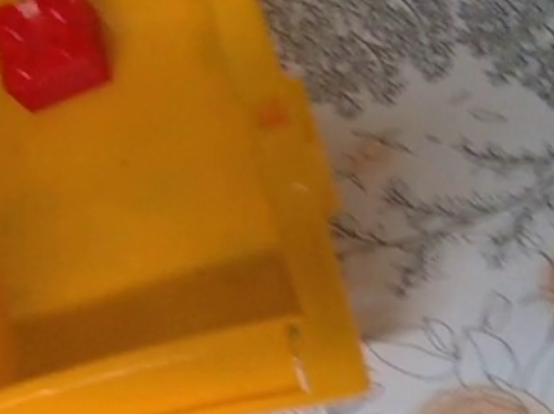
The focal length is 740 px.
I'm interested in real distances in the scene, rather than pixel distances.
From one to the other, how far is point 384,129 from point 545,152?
0.146 feet

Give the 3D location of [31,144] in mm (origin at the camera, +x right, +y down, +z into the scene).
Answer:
(-85, -22, 248)

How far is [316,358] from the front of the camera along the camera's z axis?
174mm

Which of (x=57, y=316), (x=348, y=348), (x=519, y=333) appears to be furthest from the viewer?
(x=57, y=316)

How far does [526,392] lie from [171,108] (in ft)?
0.444

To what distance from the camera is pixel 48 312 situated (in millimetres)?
230

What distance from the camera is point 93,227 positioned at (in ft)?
0.774

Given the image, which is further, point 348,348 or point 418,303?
point 418,303

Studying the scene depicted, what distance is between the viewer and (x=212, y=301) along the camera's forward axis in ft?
0.731

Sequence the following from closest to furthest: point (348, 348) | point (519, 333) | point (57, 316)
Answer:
point (348, 348), point (519, 333), point (57, 316)

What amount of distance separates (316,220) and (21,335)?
0.124m

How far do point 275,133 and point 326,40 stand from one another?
0.097 metres

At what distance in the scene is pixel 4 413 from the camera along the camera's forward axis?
7.19 inches

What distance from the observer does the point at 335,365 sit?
0.575 feet

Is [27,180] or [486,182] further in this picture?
[27,180]

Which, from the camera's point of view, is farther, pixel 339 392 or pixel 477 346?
pixel 477 346

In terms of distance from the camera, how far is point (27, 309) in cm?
23.2

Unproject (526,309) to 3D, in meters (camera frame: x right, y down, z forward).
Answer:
(0.067, 0.028, 0.209)

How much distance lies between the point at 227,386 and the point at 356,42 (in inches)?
4.62

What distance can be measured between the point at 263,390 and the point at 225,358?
0.044ft

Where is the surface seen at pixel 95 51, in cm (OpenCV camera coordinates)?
(-5.9, -5.1, 24.0)

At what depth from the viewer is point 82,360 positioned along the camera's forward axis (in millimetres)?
224

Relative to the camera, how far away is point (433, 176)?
0.733 feet
